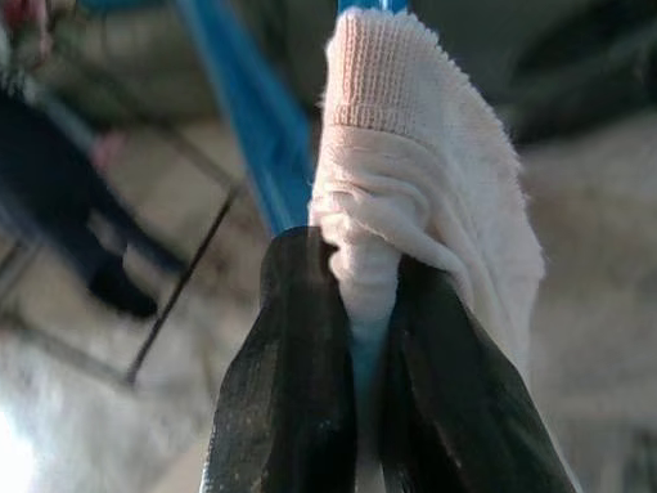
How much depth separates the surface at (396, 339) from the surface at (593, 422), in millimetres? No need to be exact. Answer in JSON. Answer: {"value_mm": 762}
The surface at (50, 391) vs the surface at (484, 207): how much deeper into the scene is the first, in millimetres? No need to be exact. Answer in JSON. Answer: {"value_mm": 1125}
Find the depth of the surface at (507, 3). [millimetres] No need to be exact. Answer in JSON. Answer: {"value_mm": 964}
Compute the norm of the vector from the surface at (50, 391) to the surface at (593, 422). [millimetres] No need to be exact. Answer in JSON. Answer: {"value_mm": 1152}
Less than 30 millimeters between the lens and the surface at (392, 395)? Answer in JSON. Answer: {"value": false}
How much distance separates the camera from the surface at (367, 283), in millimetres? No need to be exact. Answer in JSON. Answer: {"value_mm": 67}
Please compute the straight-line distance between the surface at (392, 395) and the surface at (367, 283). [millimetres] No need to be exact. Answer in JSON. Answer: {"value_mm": 14}
